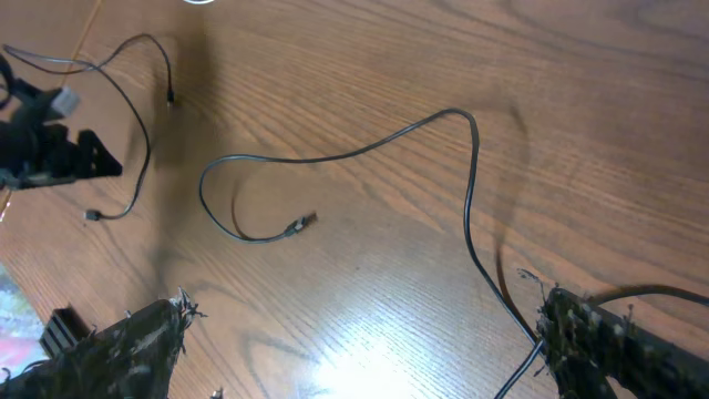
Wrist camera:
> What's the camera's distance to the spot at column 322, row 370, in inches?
14.8 inches.
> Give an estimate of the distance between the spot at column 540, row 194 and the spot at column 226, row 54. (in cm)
46.9 centimeters.
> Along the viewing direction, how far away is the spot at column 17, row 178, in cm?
42.3 centimeters.
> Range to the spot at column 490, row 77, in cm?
35.5 centimeters.
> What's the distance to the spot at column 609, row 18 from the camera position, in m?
0.317 meters.
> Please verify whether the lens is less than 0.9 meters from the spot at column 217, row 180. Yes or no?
Yes.
